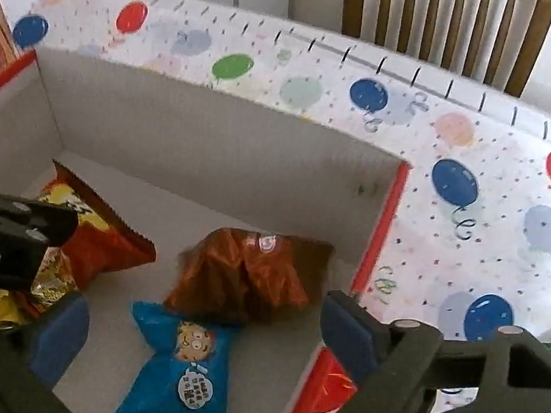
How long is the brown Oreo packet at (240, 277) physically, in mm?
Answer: ~84 mm
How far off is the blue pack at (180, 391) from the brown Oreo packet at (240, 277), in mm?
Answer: ~72 mm
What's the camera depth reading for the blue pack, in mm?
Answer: ~231 mm
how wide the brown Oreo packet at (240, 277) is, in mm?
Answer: ~54 mm
